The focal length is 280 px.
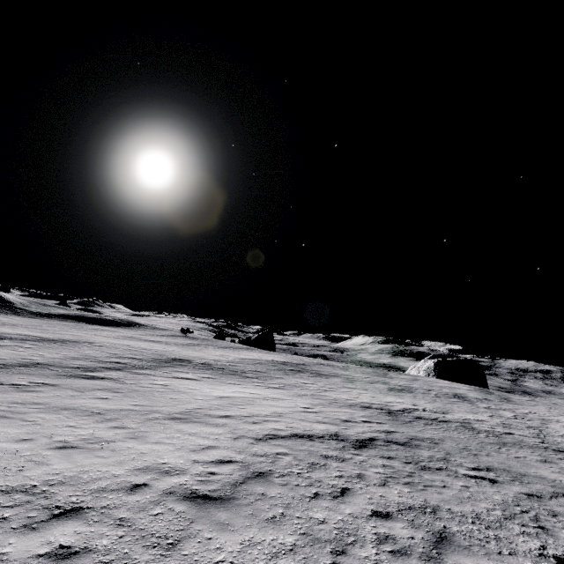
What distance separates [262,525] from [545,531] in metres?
6.62

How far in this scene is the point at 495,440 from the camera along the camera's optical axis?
14922 millimetres

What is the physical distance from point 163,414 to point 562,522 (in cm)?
1261

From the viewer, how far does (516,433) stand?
17.6 metres

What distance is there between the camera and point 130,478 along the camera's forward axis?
625 centimetres

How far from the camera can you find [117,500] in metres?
5.39

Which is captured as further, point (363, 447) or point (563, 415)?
point (563, 415)

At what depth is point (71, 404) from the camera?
11.3 m

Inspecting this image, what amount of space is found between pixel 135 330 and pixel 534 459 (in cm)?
7258

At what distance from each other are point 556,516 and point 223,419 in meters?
10.5

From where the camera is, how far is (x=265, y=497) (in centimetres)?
621

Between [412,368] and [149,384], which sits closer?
[149,384]

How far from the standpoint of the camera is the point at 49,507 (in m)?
4.94

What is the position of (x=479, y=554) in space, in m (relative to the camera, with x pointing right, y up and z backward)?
(3.71, -5.11, -5.29)

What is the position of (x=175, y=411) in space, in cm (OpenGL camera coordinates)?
(-452, -553, -1200)

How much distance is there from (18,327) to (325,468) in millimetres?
48678

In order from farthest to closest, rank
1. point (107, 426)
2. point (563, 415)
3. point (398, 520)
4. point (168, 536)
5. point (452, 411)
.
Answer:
1. point (563, 415)
2. point (452, 411)
3. point (107, 426)
4. point (398, 520)
5. point (168, 536)

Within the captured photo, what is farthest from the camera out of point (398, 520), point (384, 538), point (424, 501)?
point (424, 501)

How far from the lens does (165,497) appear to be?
5.69 metres

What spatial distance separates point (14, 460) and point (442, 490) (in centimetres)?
1081

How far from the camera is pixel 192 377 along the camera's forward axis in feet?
70.7

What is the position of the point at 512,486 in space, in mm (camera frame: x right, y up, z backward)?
(7272, -6465, -8898)

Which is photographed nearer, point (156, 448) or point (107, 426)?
point (156, 448)
